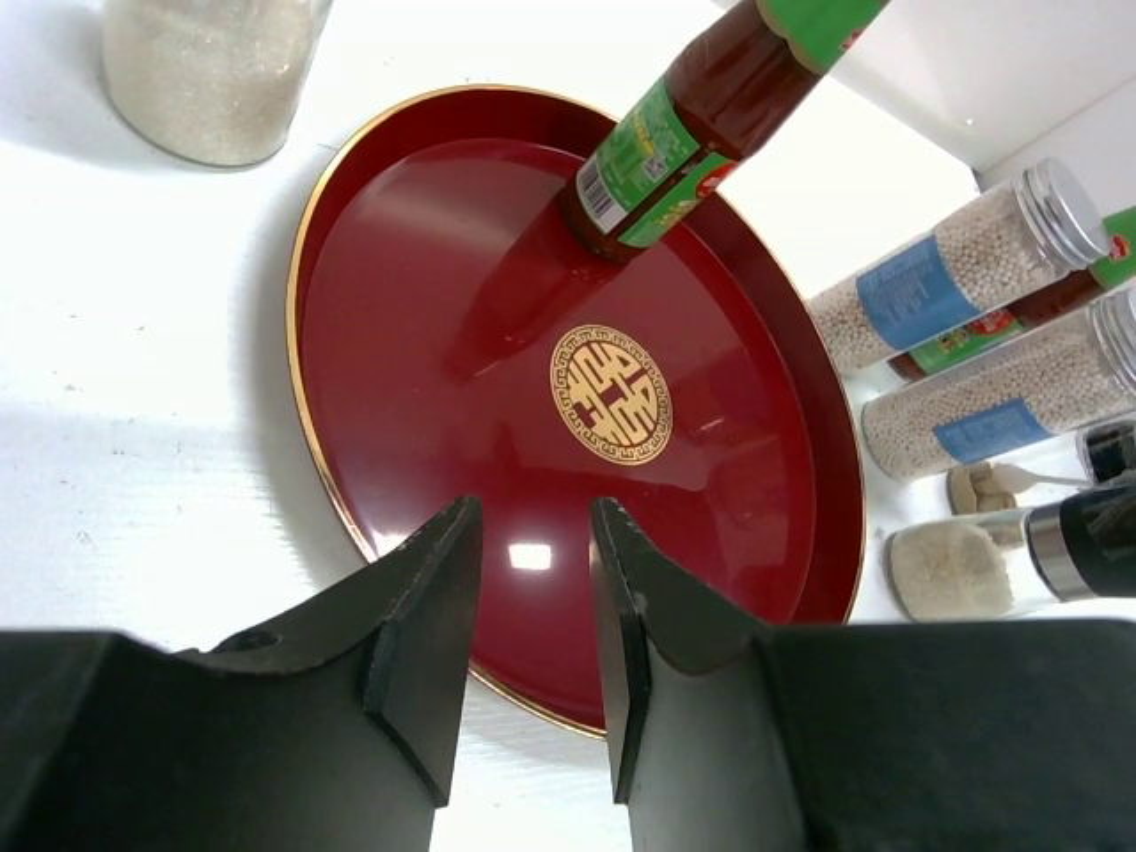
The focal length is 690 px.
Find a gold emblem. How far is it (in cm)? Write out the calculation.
Position in the image: (609, 389)
Opposite edges: (578, 327), (645, 462)
Size in the image = √((645 - 578)² + (462 - 327)²) = 151 px
Physical size ≈ 7.0 cm
Distance = focal length · physical size / size in the image = 690 · 7.0 / 151 = 32.0 cm
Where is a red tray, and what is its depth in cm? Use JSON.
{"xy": [474, 355], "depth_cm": 28.7}
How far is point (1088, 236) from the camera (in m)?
0.334
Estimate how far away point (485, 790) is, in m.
0.229
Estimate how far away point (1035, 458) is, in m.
0.451
